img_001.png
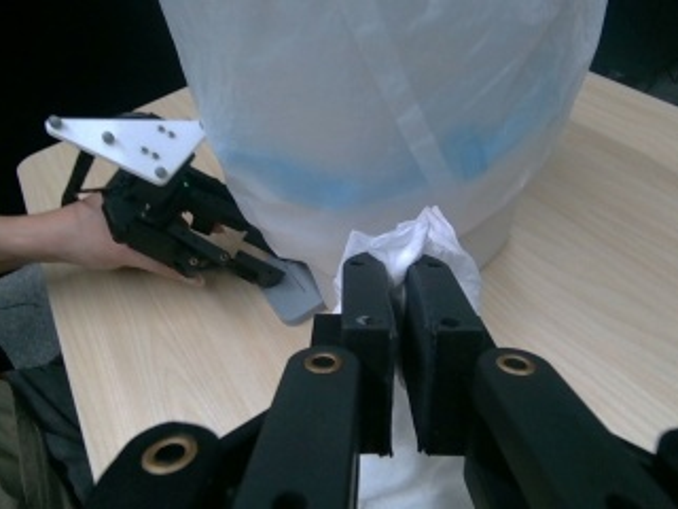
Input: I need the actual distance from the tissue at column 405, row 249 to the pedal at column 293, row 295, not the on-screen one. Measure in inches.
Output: About 9 inches
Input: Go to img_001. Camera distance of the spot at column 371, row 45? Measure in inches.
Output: About 7 inches
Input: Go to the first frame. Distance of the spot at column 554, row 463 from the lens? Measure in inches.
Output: About 2 inches
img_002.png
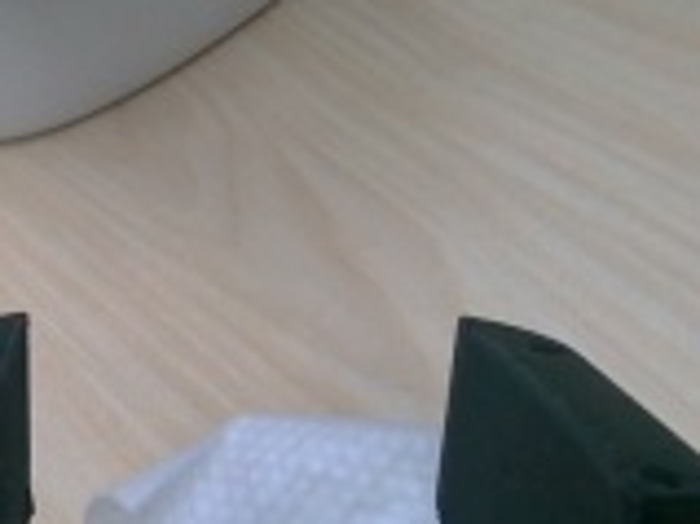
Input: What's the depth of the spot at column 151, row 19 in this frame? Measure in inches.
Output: About 9 inches
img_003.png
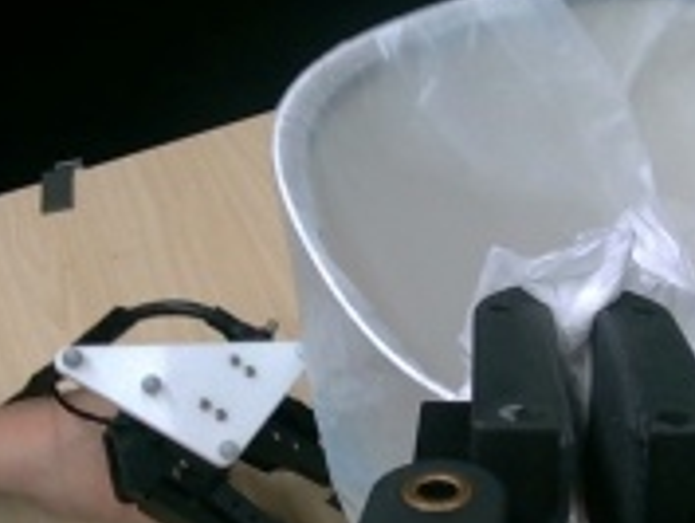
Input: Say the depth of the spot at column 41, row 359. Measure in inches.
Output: About 21 inches
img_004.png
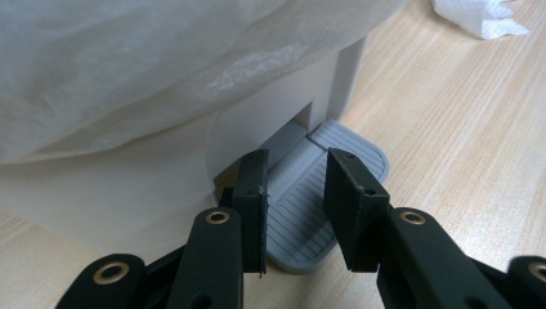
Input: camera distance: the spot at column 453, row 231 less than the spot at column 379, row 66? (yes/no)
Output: Yes
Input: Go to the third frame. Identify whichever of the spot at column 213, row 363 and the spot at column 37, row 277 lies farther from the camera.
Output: The spot at column 37, row 277
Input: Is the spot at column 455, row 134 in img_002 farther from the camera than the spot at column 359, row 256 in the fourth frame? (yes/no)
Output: Yes
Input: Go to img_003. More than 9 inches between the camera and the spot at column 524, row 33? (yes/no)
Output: Yes
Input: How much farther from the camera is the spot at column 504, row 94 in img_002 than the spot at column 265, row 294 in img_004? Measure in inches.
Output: 6 inches
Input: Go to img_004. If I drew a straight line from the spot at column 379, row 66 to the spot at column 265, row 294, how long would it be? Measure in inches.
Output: About 6 inches
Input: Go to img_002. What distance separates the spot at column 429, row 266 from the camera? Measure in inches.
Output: About 9 inches
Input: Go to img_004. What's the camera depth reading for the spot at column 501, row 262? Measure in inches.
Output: About 4 inches
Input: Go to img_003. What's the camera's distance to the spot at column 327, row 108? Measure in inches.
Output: About 11 inches
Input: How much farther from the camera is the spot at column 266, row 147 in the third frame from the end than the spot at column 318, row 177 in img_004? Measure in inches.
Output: 5 inches
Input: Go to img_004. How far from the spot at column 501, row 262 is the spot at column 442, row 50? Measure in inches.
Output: About 6 inches
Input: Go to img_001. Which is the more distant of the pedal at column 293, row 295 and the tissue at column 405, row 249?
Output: The pedal
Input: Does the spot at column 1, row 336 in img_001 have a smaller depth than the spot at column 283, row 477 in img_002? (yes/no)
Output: No
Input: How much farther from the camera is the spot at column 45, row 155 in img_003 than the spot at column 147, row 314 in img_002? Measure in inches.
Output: 48 inches
